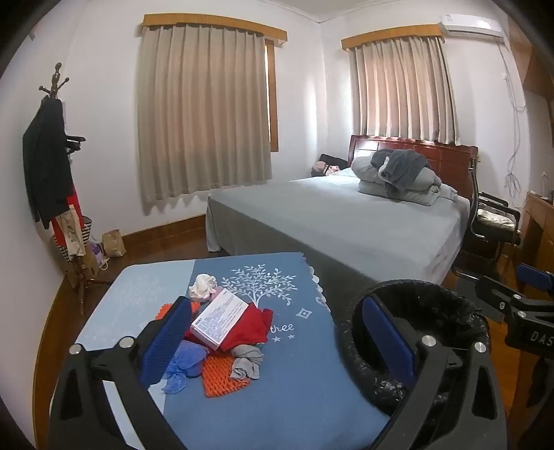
**Question:** I'd like the distance from the camera to the crumpled white tissue at <203, 286>. Measure in mm.
**Answer:** Approximately 438 millimetres.

**Question:** What is the depth value of the blue-clothed table at <294, 381>, in mm?
**Answer:** Approximately 269 millimetres.

**Question:** What's the camera's distance to the blue wrapper at <184, 365>, in mm?
**Answer:** Approximately 254 millimetres.

**Question:** Identify whichever of the point at <281, 346> and the point at <171, 209> lies farther from the camera.
**Answer:** The point at <171, 209>.

**Question:** What is the distance between the camera and the red cloth at <251, 325>, in mm?
**Answer:** Approximately 318 millimetres.

**Question:** How much extra distance from the camera does the white printed box at <220, 317> have compared with the grey rag at <247, 362>, in mm?
**Answer:** Approximately 48 millimetres.

